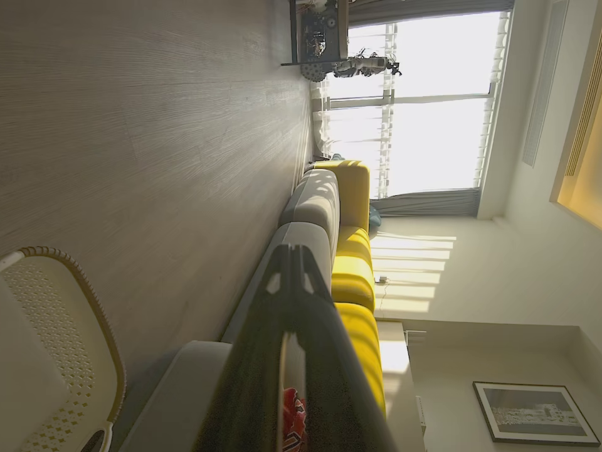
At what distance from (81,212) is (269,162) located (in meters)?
1.350

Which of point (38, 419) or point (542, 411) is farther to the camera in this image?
point (542, 411)

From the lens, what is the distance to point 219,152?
1160 mm

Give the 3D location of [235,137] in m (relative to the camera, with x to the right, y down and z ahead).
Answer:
(-0.286, -0.383, 1.314)

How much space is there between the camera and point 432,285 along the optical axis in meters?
2.808

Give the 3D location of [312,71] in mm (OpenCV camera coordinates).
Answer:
(113, -1574, 3052)

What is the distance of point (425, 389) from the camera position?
2.227 metres

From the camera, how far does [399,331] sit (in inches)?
90.82

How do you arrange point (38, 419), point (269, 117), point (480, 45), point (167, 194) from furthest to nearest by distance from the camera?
point (480, 45), point (269, 117), point (167, 194), point (38, 419)

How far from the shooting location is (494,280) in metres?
2.897

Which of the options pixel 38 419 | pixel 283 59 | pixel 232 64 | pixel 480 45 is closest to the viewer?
pixel 38 419

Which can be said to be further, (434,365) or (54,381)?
(434,365)

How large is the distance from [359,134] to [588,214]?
2545 mm

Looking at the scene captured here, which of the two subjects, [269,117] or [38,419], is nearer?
[38,419]

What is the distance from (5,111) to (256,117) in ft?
4.125

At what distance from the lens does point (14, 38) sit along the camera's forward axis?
429mm

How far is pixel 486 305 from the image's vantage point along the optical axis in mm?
2574

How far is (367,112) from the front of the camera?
3765mm

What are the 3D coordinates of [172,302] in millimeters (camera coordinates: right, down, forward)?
(-363, 214, 860)

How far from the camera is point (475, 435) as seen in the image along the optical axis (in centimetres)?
193.9

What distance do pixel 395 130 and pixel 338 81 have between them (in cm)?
92.8

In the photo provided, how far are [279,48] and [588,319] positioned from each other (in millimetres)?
3325

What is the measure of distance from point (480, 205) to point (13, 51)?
15.018 feet
